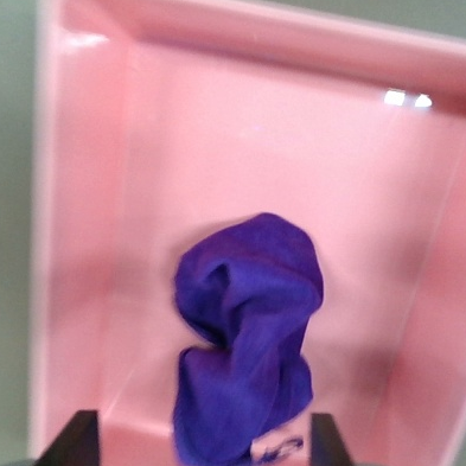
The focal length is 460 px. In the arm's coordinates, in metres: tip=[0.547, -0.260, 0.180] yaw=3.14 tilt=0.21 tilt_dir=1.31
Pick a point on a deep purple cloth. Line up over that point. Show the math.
Deep purple cloth: pixel (250, 280)
Where the gripper would land: (230, 292)
Offset right in the picture ≈ 0.013 m
Offset up in the picture ≈ 0.011 m
Picture right, in the arm's axes = (cos(yaw), sin(yaw)) = (cos(3.14), sin(3.14)) = (-1.000, 0.002)
Picture up, in the arm's axes = (-sin(yaw), cos(yaw)) = (-0.002, -1.000)
Move = offset right × picture right + offset up × picture up = 0.013 × (-1.000, 0.002) + 0.011 × (-0.002, -1.000) = (-0.013, -0.011) m
Target = tip + move = (0.547, -0.260) + (-0.013, -0.011) = (0.534, -0.271) m
Length of the move = √((-0.013)² + (-0.011)²) = 0.017 m
Lined up before moving (within 0.02 m)? 0.017 < 0.02, so yes
